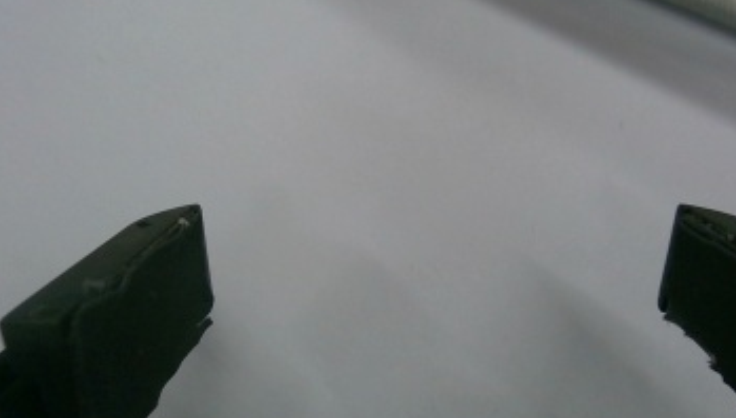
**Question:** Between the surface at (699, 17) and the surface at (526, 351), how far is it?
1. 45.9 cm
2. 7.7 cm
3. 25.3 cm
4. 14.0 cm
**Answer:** 4.

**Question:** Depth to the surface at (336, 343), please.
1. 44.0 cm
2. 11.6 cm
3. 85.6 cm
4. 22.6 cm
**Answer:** 2.

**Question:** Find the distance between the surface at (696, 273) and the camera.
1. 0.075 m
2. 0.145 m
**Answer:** 1.

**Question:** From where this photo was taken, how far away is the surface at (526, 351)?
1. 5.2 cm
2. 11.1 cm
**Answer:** 2.

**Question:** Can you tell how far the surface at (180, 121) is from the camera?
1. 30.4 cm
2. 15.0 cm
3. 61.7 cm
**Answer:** 2.

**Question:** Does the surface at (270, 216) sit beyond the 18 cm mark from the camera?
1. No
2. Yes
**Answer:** 1.

